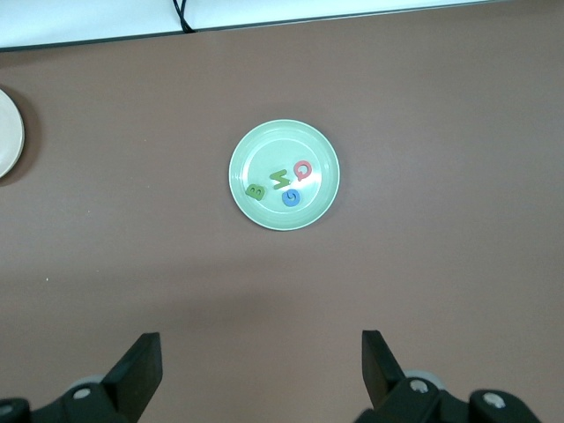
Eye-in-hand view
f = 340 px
**width of the green plate near (285, 163) (m)? Digits only.**
0.197

**What is the distance between the camera and the green plate near (285, 163) (m)? Digits only.**
0.627

